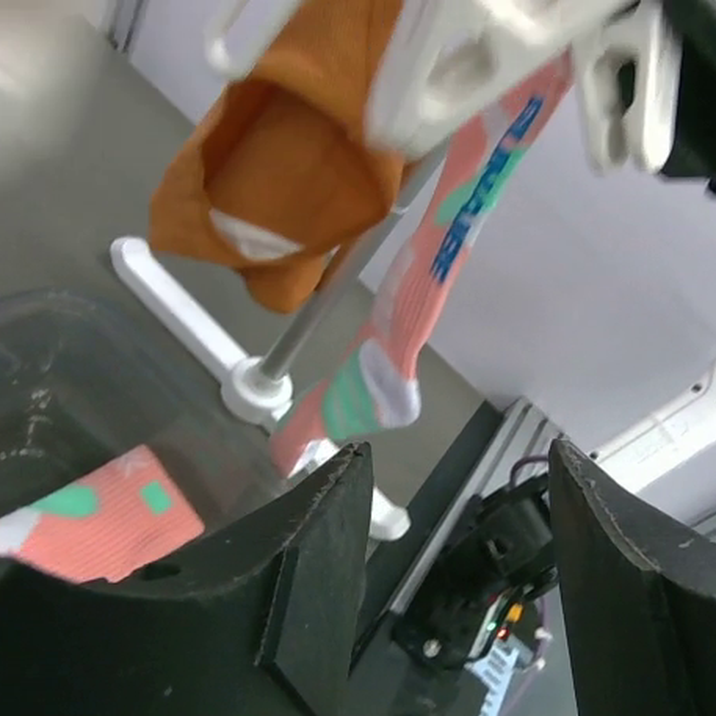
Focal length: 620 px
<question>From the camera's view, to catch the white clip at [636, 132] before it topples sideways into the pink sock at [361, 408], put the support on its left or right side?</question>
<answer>left</answer>
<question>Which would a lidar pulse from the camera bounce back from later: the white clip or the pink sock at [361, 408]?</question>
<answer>the pink sock</answer>
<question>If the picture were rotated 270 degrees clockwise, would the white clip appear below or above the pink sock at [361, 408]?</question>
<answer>above</answer>
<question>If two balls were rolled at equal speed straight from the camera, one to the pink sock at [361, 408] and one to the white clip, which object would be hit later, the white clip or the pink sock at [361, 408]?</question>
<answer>the pink sock</answer>
